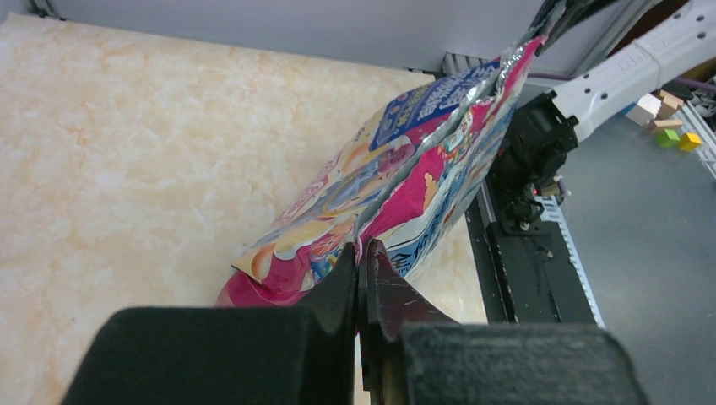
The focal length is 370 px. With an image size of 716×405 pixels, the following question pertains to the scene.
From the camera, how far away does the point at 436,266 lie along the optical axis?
18.94 inches

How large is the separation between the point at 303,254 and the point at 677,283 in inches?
24.98

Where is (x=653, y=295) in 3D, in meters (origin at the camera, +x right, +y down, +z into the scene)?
(0.420, 0.135, 0.523)

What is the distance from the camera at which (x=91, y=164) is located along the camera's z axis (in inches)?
17.97

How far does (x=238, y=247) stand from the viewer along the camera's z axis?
0.440 meters

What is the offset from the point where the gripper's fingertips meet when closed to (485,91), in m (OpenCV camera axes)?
(0.063, -0.077, 0.041)

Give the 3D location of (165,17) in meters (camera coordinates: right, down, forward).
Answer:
(-0.357, -0.335, 0.651)

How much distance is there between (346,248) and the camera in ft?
0.454

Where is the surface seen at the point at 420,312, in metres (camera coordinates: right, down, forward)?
(0.013, 0.025, 0.082)

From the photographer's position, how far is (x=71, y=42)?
1.831 ft

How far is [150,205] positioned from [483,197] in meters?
0.461

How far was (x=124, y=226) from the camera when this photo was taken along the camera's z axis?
0.424 m

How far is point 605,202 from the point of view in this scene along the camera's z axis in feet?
1.987

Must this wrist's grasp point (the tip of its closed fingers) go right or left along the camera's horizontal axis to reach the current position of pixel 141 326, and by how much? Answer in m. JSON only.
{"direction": "left", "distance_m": 0.020}

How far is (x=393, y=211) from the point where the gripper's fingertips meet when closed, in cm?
2.0

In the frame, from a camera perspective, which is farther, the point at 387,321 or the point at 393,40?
the point at 393,40

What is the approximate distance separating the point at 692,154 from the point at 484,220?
52.1cm

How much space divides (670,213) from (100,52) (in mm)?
973

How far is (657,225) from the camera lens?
60.0 centimetres

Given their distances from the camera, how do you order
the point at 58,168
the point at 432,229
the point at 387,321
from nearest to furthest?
the point at 387,321 → the point at 432,229 → the point at 58,168

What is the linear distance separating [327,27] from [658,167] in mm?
680

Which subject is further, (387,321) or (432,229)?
(432,229)

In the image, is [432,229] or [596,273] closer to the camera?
[432,229]

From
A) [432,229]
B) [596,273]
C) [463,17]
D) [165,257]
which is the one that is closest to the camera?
[432,229]

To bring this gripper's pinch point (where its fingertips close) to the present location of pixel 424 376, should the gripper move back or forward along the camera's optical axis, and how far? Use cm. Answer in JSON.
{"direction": "back", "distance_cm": 11.5}

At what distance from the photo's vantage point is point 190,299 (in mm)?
397

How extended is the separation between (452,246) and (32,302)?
0.478 m
